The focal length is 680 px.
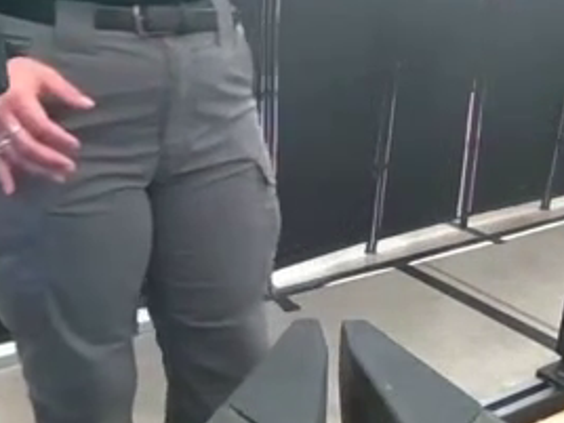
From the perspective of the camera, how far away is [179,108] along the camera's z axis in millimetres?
680

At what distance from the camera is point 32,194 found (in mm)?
642

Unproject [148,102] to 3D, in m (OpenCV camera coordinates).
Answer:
(-0.129, -0.104, 0.660)

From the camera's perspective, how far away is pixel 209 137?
2.325ft

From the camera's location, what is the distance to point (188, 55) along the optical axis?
67.0cm

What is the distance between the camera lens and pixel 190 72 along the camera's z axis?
26.55 inches

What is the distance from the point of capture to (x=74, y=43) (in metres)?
0.622

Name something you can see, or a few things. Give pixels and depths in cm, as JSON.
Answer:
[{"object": "person", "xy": [116, 127], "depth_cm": 65.3}]

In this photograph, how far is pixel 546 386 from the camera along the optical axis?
43.3cm

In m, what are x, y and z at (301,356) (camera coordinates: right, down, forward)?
(0.003, 0.019, 0.089)

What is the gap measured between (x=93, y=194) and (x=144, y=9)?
0.591 ft

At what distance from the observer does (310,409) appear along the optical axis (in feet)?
0.242
